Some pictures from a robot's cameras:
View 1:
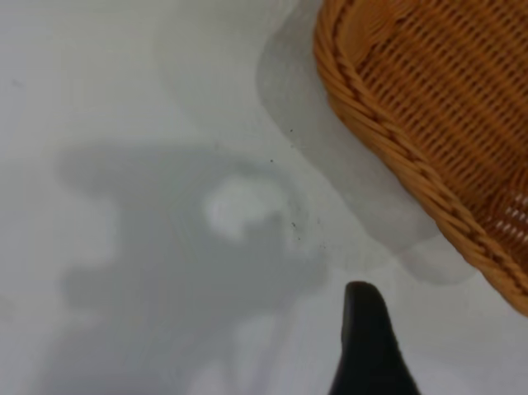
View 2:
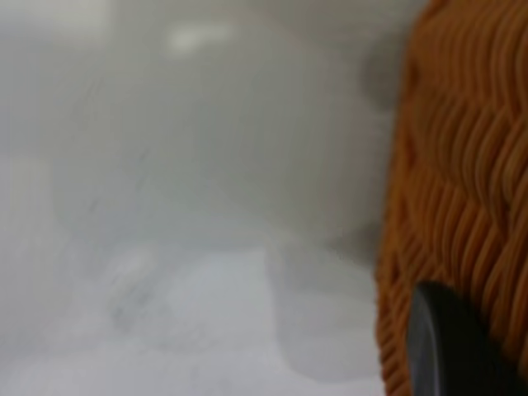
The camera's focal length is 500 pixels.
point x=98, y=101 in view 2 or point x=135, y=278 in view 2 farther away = point x=135, y=278 in view 2
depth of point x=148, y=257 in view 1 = 305 millimeters
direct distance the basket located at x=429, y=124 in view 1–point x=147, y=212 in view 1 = 190 millimeters
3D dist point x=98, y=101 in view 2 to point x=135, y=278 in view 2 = 70 millimeters
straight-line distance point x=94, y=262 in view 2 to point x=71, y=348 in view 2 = 39 millimeters
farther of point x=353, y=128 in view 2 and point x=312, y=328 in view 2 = point x=312, y=328 in view 2
